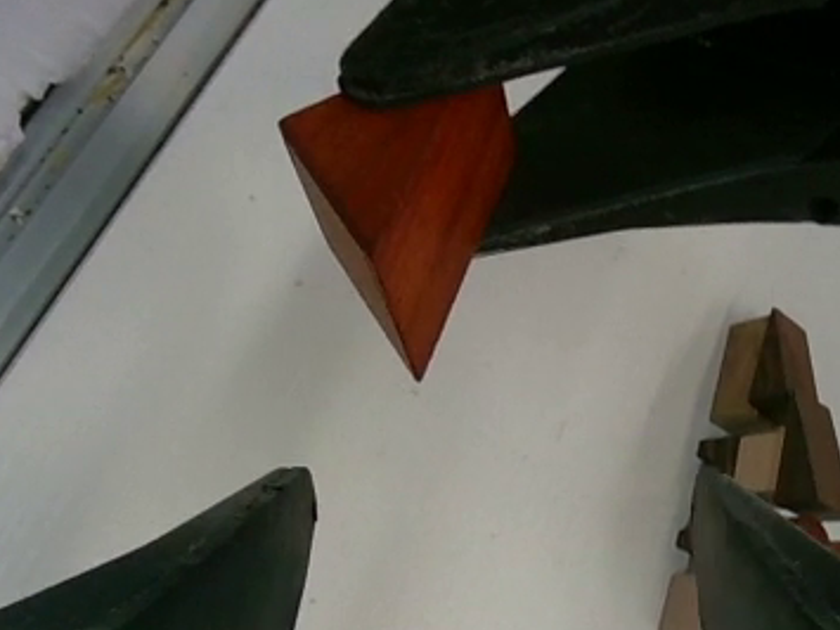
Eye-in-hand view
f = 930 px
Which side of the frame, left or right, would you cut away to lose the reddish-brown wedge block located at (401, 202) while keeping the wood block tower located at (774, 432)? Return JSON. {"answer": "left"}
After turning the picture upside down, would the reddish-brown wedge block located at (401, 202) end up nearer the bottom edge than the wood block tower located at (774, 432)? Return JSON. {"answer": "yes"}
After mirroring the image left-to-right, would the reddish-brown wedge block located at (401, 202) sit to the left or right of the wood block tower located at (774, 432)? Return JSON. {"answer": "right"}
